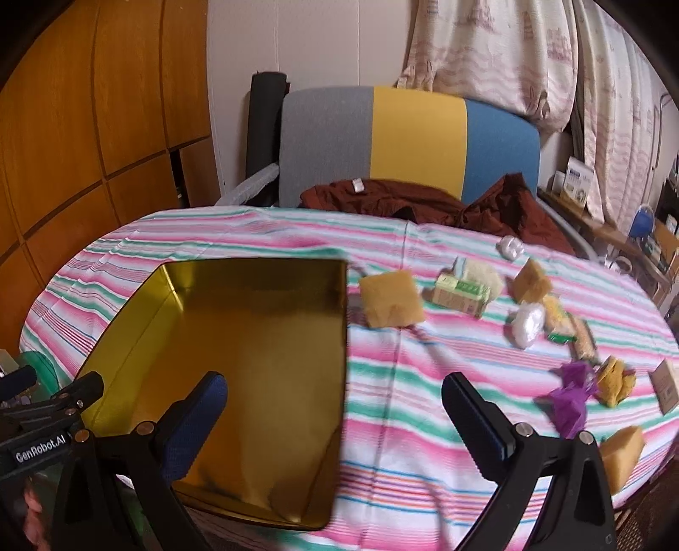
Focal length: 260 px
Of the two, the spot at (321, 143) and the green-and-tan carton, which one is farther back? If it isn't there, say "none".
Answer: The spot at (321, 143).
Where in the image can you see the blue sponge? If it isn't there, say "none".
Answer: none
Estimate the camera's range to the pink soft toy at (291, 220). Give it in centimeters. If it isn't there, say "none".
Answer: none
Where in the image do you see the dark red garment, and how far from the camera (in centimeters)? If it isn't there, say "none".
Answer: (425, 204), 88.2 cm
